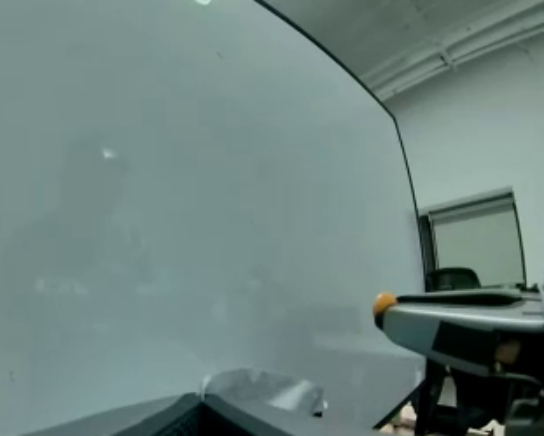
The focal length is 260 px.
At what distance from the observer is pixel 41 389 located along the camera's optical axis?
0.118 metres

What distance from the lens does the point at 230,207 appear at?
295 mm

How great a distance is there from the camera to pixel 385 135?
32.72 inches

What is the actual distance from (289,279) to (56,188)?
27.6cm

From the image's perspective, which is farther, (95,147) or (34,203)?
(95,147)

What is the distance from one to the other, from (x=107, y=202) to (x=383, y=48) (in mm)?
2935

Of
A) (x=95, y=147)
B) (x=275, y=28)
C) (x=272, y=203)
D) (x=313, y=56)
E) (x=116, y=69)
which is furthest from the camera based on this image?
(x=313, y=56)

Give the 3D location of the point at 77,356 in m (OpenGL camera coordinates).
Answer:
(-0.144, -0.104, -0.146)

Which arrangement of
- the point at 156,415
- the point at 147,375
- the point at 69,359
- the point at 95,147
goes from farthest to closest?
the point at 95,147, the point at 147,375, the point at 69,359, the point at 156,415

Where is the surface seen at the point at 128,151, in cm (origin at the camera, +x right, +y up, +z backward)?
(-13.0, 6.7, -22.4)

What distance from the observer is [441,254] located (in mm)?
2427

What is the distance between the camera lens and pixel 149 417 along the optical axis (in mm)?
67

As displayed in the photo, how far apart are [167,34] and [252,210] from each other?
262 millimetres

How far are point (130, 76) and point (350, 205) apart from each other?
418mm

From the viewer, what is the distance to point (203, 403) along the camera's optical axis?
84 mm

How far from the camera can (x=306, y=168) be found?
1.426 feet

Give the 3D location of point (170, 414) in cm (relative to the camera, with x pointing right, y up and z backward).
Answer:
(-3.3, -7.0, -7.3)

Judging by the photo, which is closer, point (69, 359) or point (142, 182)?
point (69, 359)

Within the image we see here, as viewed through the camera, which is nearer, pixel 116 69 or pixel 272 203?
pixel 116 69

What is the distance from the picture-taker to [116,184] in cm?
20.6

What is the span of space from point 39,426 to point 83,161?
22.4cm

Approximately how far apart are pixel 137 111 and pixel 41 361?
0.250 meters

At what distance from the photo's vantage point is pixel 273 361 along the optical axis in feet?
0.926
